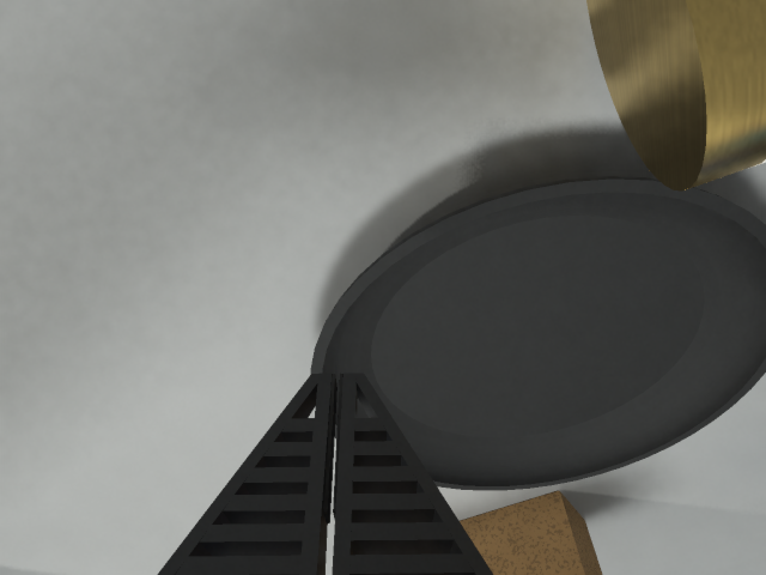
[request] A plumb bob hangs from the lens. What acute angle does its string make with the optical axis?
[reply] Approx. 43 deg.
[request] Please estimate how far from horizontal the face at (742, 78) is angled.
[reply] Approx. 10 deg.
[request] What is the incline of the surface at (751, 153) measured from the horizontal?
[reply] Approx. 27 deg.
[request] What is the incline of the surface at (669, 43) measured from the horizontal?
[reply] Approx. 90 deg.
